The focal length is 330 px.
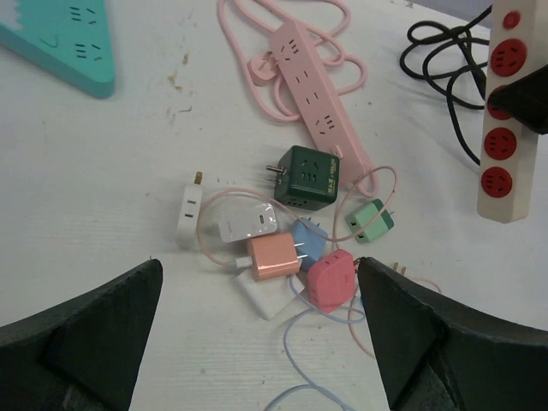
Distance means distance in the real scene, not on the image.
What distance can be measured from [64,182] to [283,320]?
269mm

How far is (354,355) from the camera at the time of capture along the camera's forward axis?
38.8cm

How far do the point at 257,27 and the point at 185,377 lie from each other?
1.404ft

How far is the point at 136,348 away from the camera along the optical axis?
119mm

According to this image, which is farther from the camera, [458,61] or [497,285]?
[458,61]

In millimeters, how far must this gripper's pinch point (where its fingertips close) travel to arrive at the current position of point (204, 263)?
223

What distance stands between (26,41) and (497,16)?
0.47 meters

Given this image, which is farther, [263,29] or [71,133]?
[263,29]

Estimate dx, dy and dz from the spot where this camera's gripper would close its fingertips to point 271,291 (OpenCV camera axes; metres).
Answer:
(0.000, 0.060, 0.191)

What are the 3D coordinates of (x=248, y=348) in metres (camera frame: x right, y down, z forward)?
(-0.033, 0.149, 0.352)

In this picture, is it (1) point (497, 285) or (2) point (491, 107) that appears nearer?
(2) point (491, 107)

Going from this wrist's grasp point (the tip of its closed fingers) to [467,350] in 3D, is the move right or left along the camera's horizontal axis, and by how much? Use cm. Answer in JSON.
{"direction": "right", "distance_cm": 4.6}

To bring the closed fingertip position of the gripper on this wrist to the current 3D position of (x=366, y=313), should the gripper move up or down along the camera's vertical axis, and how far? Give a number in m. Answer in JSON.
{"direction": "down", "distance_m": 0.019}

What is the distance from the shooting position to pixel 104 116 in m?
0.36

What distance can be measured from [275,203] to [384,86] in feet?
0.83

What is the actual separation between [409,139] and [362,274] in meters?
0.40

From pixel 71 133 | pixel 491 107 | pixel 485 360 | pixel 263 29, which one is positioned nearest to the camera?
pixel 485 360

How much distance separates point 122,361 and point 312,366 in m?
0.30

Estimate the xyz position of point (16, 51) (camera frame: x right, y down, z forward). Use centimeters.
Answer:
(-26.0, -15.5, 32.7)

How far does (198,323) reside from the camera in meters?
0.34

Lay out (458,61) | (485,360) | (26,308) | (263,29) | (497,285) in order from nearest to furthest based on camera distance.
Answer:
(485,360) → (26,308) → (263,29) → (497,285) → (458,61)

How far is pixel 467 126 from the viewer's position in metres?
0.53

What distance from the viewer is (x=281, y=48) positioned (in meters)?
0.40

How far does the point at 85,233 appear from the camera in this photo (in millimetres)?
326

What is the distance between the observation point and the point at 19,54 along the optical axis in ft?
1.12

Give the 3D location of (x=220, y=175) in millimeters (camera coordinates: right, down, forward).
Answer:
(-68, -38, 383)

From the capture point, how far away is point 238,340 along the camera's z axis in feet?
1.15
